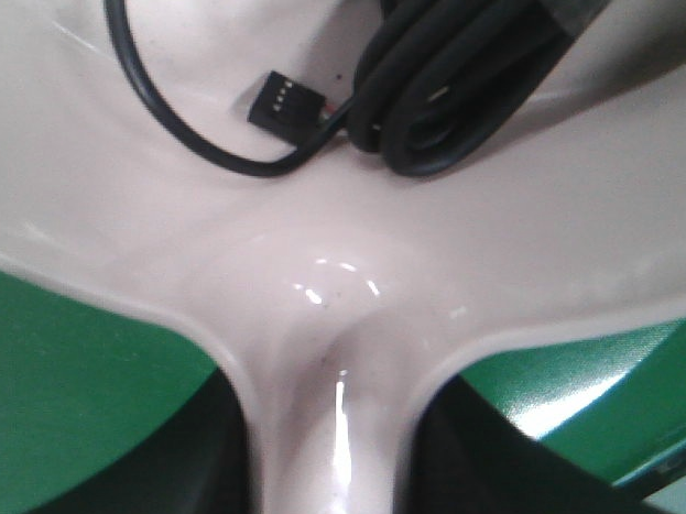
Q: Depth of the surface at (390, 104) from the viewer? (Unit: cm) No need to be exact.
A: 11 cm.
Q: Distance from the surface at (144, 185) to the surface at (225, 250)? (Unit: cm) No need to be exact.
A: 4 cm.
Q: Nearer to camera: the surface at (372, 116), or the surface at (144, 185)?
A: The surface at (372, 116).
Q: Tell which is farther away: the surface at (556, 160) or the surface at (290, 255).
A: The surface at (556, 160).
